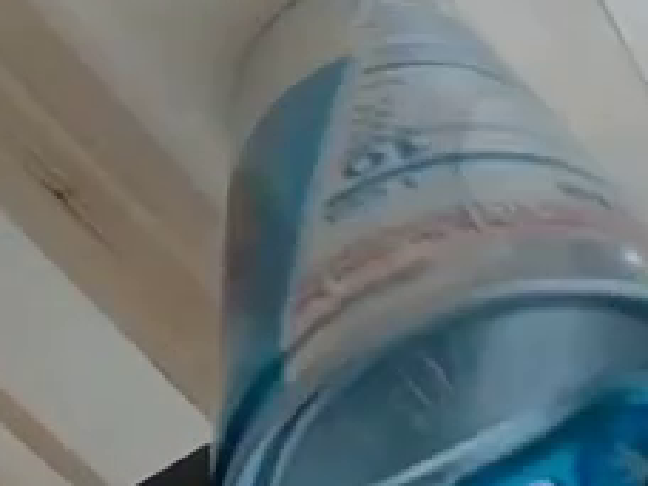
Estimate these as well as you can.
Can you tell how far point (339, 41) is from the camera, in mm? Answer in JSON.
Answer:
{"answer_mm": 148}
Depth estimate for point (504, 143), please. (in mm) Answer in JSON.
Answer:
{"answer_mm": 91}
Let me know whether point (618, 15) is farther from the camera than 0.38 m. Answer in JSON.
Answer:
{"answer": false}
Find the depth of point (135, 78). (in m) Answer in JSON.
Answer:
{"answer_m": 0.197}
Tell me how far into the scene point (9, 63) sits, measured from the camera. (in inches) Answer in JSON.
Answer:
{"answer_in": 7.7}
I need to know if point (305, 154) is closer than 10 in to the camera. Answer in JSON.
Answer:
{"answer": true}
